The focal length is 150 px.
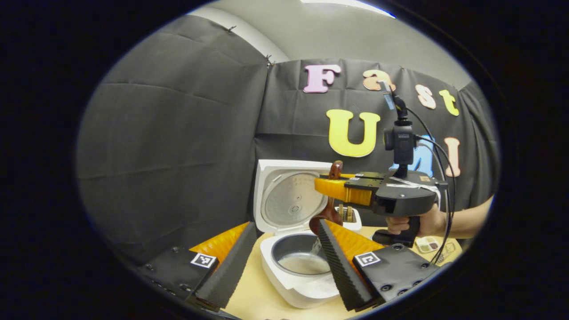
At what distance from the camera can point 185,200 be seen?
1.873 ft

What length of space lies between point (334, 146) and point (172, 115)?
0.942 m

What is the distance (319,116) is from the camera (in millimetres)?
910

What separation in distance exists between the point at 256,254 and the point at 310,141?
2.620ft

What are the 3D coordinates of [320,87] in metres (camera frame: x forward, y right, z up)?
(0.914, 0.264, 0.639)

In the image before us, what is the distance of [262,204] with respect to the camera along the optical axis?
33.3cm

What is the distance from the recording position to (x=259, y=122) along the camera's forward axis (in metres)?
1.058

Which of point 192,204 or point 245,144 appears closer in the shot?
point 192,204

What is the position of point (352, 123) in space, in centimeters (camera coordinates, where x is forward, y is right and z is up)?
(83.5, 44.4, 29.0)

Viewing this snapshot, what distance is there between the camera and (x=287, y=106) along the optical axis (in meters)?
0.993

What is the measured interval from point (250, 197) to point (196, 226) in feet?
1.625

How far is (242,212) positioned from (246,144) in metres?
0.558

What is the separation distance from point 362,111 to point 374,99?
0.517 ft

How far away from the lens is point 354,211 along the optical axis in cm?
62.4

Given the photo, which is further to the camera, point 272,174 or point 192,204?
point 192,204

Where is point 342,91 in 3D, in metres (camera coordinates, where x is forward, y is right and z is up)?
(0.849, 0.410, 0.578)

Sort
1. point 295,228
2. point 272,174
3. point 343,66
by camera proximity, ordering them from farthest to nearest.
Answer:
point 343,66, point 295,228, point 272,174

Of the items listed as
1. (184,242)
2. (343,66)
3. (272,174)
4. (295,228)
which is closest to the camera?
(272,174)

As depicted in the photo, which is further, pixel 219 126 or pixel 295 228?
pixel 219 126

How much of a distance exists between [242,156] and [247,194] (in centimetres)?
32.0

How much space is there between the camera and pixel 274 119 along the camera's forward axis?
40.11 inches

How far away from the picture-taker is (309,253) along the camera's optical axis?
41.6 cm

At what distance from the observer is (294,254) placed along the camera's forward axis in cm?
40.9
